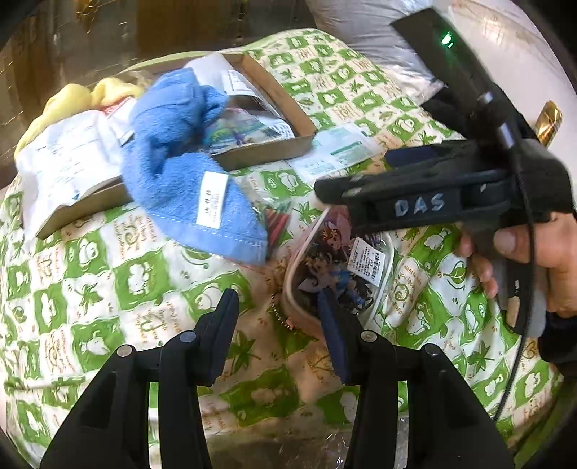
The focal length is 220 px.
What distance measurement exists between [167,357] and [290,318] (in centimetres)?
7.6

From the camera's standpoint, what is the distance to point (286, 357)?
11.6cm

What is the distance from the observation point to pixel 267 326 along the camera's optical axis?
0.12 m

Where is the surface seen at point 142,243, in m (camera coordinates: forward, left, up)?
(0.129, 0.091, -0.004)

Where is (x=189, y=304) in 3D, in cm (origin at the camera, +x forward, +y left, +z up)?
(11.8, 5.2, -3.9)

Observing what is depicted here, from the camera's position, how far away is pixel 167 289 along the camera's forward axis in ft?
0.39

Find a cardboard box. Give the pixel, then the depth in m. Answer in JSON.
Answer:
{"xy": [274, 152], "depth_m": 0.176}

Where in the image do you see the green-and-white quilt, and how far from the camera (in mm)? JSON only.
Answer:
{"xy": [119, 274], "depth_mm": 115}

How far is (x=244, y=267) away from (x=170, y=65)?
0.895ft

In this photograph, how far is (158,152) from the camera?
0.404ft

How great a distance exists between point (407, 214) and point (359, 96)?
0.834ft

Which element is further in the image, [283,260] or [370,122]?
[370,122]

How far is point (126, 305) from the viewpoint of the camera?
10.8cm

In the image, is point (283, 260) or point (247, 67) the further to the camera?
point (247, 67)

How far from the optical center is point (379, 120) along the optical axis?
0.749 feet

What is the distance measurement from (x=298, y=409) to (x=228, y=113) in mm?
229

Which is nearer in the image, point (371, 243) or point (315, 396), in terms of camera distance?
point (315, 396)

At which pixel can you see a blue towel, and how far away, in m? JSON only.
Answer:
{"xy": [180, 170], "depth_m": 0.126}

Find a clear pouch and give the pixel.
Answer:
(339, 267)

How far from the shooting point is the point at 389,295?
138 millimetres

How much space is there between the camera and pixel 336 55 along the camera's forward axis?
26.2 cm
